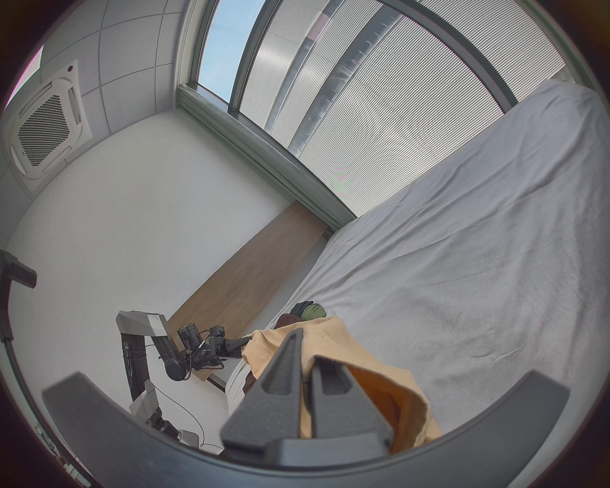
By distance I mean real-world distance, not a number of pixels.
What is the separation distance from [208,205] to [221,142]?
0.80 meters

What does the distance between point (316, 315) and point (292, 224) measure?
93.4 centimetres

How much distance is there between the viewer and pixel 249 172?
148.7cm

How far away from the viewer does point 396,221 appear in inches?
26.46

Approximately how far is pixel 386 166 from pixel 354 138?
0.30 metres

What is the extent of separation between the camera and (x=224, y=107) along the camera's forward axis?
128.9 cm

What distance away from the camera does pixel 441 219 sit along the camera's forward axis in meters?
0.42

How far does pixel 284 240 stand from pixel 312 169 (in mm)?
667

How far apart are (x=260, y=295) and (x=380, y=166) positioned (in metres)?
1.21

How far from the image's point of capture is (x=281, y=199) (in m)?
1.54

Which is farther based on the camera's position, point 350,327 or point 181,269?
point 181,269

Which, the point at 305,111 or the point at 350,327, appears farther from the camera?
the point at 305,111

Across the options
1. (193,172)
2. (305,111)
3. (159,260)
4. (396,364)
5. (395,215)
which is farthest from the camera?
(193,172)

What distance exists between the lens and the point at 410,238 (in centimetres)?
50.1

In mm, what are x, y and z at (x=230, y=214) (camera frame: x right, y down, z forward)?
(-591, -230, 1234)

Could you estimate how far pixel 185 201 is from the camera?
109.0 cm

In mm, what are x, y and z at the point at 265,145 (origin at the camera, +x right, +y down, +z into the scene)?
(-331, -835, 1263)

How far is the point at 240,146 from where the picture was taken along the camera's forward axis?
1340 millimetres

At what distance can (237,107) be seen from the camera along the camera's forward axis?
1287mm

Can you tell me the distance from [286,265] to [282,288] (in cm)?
16.9

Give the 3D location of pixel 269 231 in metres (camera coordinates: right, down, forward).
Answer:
(-0.273, -0.095, 1.270)

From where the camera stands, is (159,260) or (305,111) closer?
(159,260)

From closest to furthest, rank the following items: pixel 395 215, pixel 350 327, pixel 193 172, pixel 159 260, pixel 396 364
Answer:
pixel 396 364 < pixel 350 327 < pixel 395 215 < pixel 159 260 < pixel 193 172
